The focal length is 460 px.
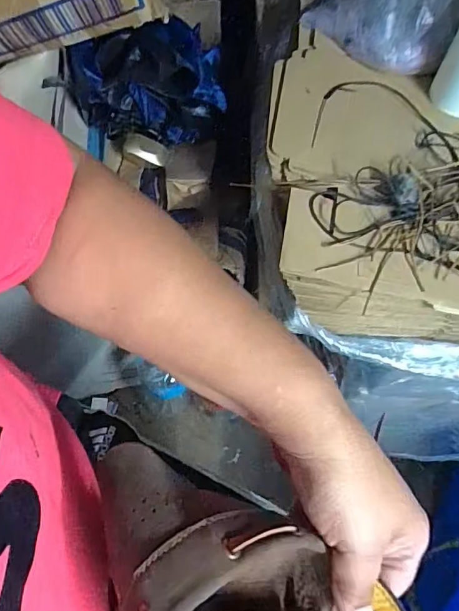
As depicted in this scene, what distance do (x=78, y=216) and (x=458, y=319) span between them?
305 millimetres

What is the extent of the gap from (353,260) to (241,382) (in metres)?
0.18

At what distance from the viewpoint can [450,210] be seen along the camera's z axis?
0.41m

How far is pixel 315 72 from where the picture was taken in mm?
461

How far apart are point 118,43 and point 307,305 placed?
12.83 inches

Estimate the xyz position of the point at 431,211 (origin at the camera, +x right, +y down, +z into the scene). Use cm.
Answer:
(16.0, -7.7, 40.5)

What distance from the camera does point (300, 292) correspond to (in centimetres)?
38.5

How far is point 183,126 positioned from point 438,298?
0.32 metres

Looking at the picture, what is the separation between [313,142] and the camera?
1.395 ft

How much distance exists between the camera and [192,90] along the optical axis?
1.583 ft

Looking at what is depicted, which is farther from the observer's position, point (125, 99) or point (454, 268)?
point (125, 99)

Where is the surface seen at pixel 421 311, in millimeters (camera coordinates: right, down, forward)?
(147, 4, 391)

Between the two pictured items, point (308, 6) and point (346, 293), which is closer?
point (346, 293)

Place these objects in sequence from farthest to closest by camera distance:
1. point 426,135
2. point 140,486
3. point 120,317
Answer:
point 426,135
point 120,317
point 140,486

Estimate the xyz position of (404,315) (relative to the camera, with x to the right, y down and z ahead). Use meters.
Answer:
(0.136, 0.008, 0.396)

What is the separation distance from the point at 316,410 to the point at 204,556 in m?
0.09

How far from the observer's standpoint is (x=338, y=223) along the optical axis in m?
0.39

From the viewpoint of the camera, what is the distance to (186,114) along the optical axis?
50.9cm

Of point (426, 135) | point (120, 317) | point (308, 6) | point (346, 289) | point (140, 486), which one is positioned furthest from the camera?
point (308, 6)

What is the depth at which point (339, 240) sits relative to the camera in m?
0.39

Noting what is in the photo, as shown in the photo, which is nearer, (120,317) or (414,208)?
(120,317)

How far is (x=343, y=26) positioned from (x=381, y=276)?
0.26m

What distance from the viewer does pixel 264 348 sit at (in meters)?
0.25
